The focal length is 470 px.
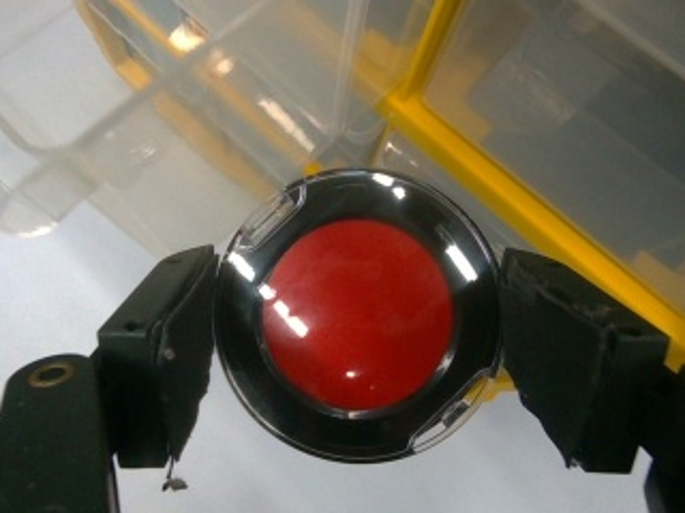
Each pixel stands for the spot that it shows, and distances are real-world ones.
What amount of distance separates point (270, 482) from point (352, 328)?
10.88 inches

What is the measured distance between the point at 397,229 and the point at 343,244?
11 mm

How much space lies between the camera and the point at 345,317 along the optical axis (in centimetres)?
8.7

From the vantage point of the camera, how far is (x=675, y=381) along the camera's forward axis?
0.07 metres

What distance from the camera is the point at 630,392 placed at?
0.235ft

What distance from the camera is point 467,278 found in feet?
0.29

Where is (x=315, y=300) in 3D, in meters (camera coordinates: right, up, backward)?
(-0.005, -0.008, -0.088)

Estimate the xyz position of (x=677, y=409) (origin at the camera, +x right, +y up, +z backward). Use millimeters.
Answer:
(46, -21, -67)

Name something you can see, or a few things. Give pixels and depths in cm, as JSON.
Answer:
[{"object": "red-and-black disc", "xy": [356, 319], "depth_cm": 8.7}]

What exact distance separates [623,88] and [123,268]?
1.095 ft

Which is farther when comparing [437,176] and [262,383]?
[437,176]

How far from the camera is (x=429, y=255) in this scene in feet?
0.29

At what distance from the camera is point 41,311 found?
328 millimetres

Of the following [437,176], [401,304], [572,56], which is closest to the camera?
[401,304]

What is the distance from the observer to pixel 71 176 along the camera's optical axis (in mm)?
67

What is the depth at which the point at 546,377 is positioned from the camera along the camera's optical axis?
0.272 feet

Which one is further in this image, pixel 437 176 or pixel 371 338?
pixel 437 176

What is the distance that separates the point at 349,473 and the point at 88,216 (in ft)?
0.91
